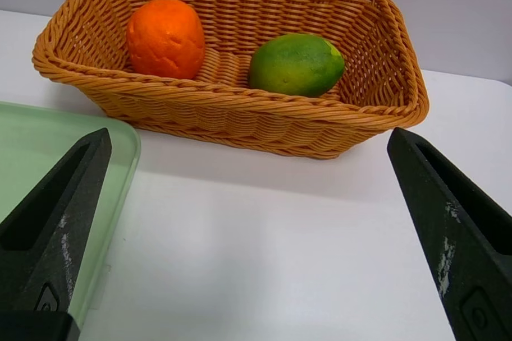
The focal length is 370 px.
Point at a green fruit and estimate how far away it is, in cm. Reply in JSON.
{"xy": [297, 62], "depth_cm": 31.5}
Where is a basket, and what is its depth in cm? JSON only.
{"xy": [255, 6], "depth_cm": 38.5}
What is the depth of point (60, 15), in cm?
29.7
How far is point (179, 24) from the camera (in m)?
0.32
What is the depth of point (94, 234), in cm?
27.5
